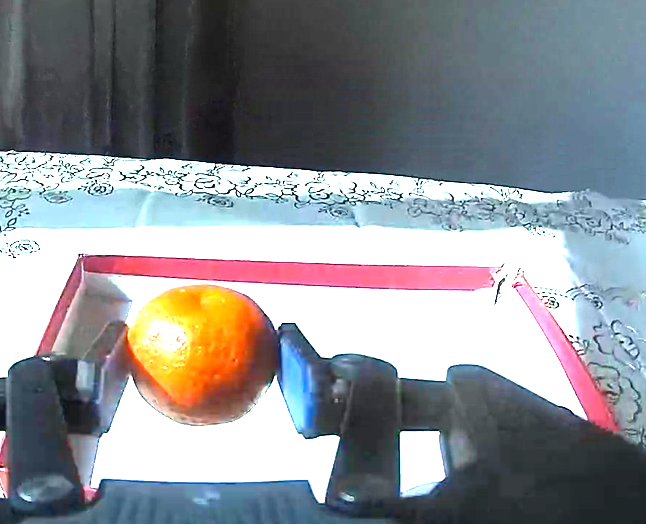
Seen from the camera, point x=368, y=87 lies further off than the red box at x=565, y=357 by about 93.1 centimetres.
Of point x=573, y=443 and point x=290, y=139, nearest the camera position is point x=573, y=443.
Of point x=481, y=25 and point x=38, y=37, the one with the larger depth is point x=481, y=25.
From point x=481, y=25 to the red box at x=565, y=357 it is 107.9 centimetres.
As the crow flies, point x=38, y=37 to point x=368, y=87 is 82.0 centimetres.
